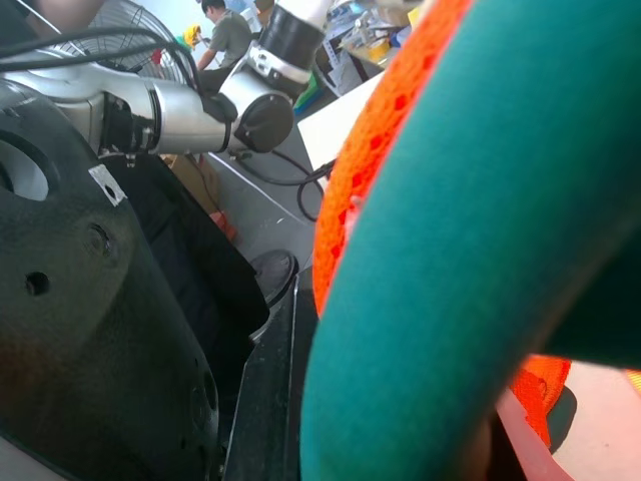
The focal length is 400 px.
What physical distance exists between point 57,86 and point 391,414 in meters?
0.309

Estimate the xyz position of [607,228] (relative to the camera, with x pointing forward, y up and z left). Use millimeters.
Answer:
(43, 1, -32)

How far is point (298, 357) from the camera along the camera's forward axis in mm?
68

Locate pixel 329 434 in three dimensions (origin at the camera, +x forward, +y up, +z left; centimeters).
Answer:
(5.4, -2.7, -0.2)

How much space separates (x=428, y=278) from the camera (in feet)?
0.150

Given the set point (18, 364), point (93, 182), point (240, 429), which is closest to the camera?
point (240, 429)

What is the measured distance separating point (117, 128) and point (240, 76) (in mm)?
132

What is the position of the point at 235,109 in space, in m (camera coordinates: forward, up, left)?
(0.374, 0.124, 0.075)

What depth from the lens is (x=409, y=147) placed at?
4.7 cm

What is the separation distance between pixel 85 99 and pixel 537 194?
31.9 cm

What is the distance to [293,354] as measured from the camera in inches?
2.68

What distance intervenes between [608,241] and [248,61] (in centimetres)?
39.4

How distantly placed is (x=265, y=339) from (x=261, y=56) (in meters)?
0.360

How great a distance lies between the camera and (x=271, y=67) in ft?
1.229

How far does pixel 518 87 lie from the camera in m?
0.041

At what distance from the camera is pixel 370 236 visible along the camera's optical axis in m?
0.050

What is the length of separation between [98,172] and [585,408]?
0.320 meters

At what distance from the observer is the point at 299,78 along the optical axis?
14.98 inches

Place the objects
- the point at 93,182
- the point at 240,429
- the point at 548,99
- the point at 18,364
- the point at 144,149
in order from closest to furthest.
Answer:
1. the point at 548,99
2. the point at 240,429
3. the point at 18,364
4. the point at 93,182
5. the point at 144,149

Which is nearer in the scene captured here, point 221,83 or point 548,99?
point 548,99

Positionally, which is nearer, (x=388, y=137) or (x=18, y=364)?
(x=388, y=137)

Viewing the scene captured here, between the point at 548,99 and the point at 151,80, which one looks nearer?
the point at 548,99

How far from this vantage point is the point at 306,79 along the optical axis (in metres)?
0.390
